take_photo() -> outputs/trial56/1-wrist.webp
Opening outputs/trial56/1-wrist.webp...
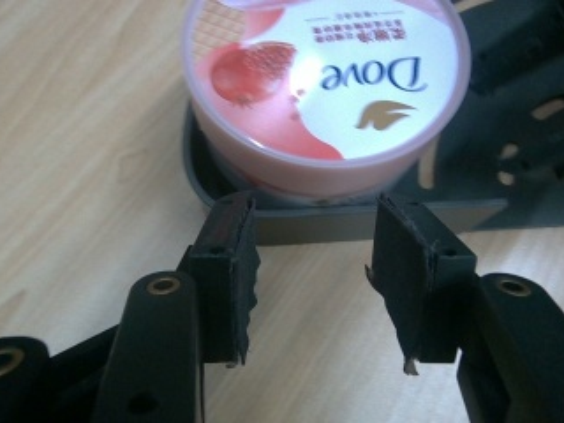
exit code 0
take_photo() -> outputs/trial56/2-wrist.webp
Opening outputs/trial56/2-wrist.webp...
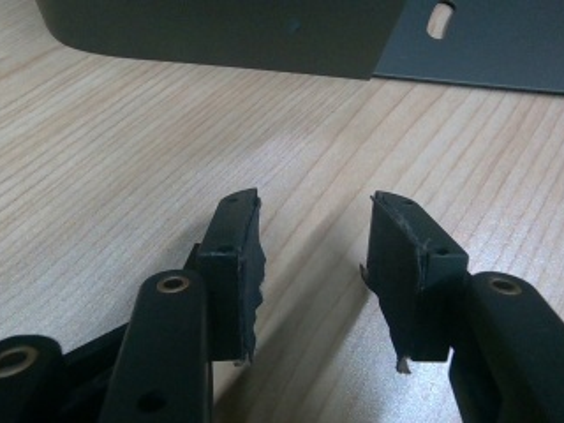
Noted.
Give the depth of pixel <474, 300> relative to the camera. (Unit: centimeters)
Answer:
~6.6 cm
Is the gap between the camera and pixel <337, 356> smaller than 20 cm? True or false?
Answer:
true
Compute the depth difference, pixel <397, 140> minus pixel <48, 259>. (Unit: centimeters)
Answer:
~3.0 cm
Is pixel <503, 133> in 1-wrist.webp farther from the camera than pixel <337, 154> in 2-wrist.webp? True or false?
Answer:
true
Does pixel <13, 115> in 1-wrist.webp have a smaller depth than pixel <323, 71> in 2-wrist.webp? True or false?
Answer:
false
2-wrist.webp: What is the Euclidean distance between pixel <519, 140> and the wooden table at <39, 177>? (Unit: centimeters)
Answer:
~16.3 cm
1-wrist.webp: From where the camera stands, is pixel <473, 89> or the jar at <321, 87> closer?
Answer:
the jar at <321, 87>
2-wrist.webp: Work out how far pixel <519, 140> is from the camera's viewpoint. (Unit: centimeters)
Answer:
~14.0 cm
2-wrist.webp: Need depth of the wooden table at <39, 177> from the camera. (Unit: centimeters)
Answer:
~11.3 cm
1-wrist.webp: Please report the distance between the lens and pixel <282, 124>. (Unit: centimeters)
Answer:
~11.9 cm
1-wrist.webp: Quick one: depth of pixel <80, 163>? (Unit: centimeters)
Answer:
~19.1 cm
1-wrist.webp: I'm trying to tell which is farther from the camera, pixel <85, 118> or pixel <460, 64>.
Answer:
pixel <85, 118>
